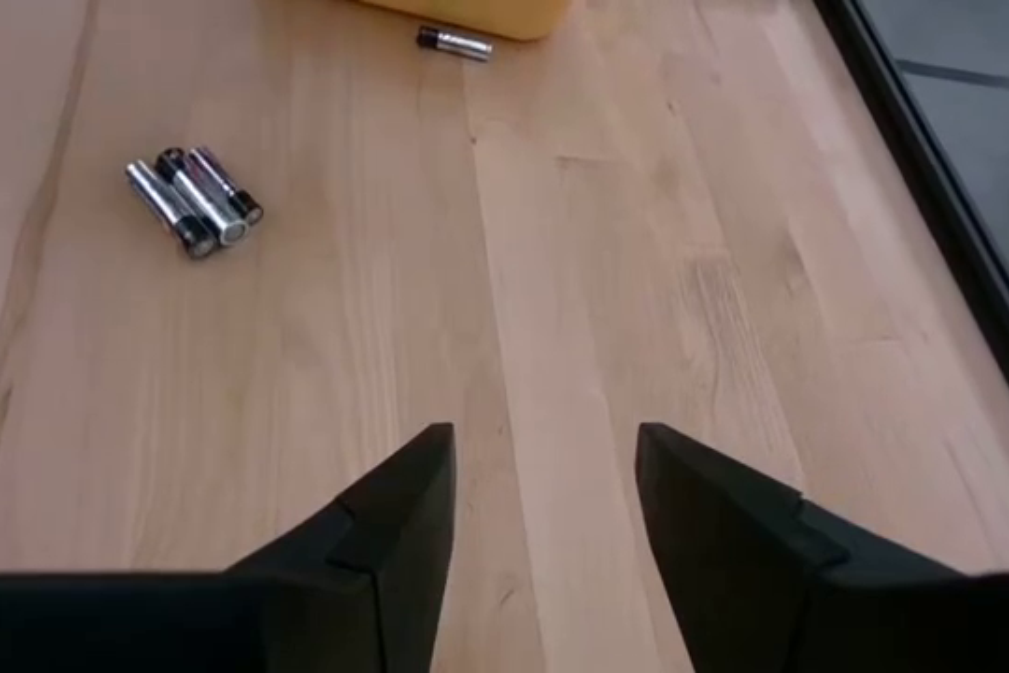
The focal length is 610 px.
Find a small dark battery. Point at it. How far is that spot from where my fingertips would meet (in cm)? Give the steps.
Where the fingertips would meet: pixel (550, 445), depth ~ 10.9 cm
Small dark battery: pixel (184, 223), depth ~ 25.1 cm
Forward = object depth - fingertip depth = 25.1 - 10.9 = 14.2 cm
Right of the fingertips ~ -13.9 cm
Down from the fingertips ~ -6.8 cm
Distance = sqrt(forward**2 + right**2 + down**2) = sqrt(14.2**2 + (-13.9)**2 + (-6.8)**2) = 21.0 cm
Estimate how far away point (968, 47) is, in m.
2.395
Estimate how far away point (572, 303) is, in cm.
29.6
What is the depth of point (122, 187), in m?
0.265
